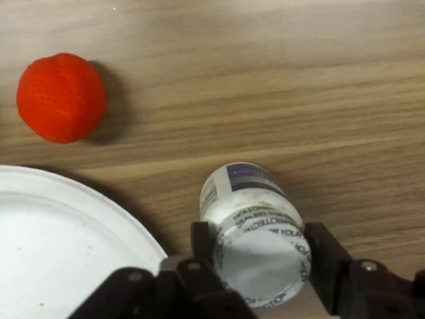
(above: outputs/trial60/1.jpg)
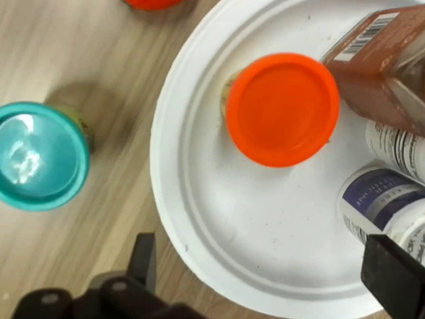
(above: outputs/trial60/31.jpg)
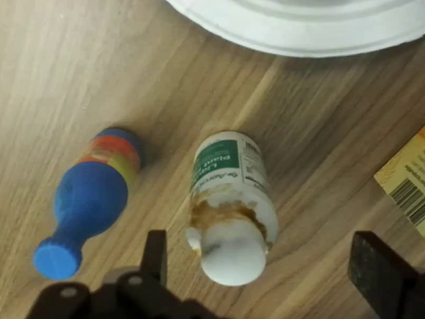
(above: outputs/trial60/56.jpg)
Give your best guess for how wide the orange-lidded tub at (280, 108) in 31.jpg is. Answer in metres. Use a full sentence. The orange-lidded tub at (280, 108) in 31.jpg measures 0.052m across.
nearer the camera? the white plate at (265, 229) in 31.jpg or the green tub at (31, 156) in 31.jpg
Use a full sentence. Of the green tub at (31, 156) in 31.jpg and the white plate at (265, 229) in 31.jpg, the one nearer the lens is the green tub.
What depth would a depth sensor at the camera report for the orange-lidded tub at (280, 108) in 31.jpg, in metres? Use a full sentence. From the lens, the orange-lidded tub at (280, 108) in 31.jpg is about 0.173m away.
